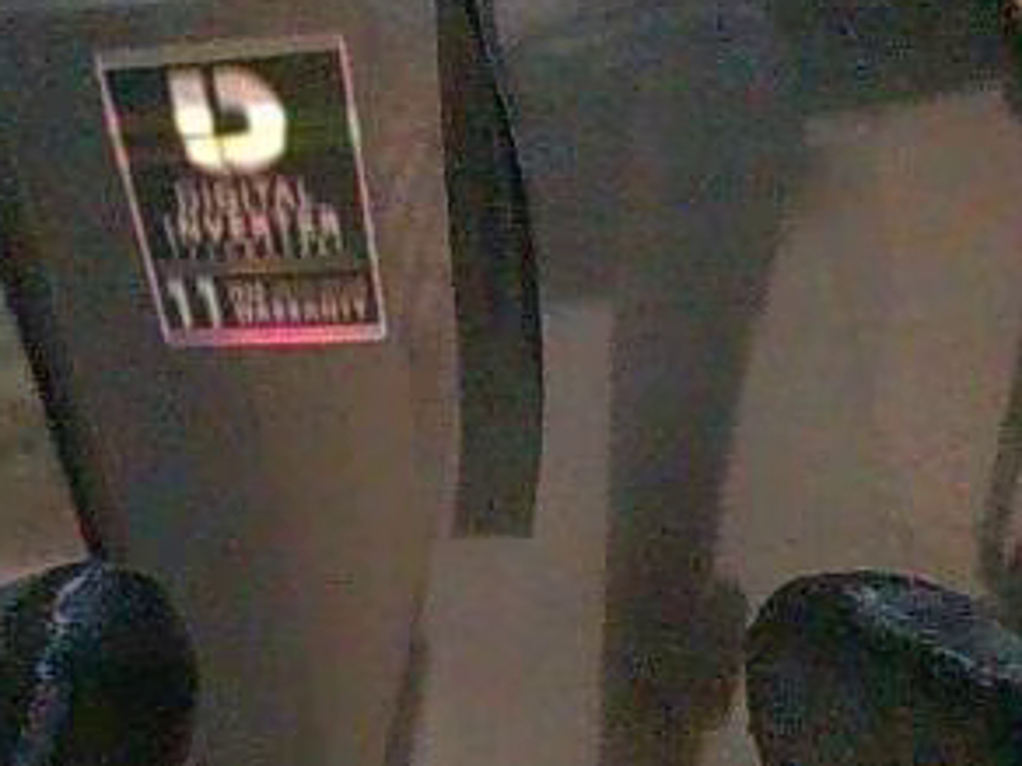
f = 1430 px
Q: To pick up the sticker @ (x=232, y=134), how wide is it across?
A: 0.043 m
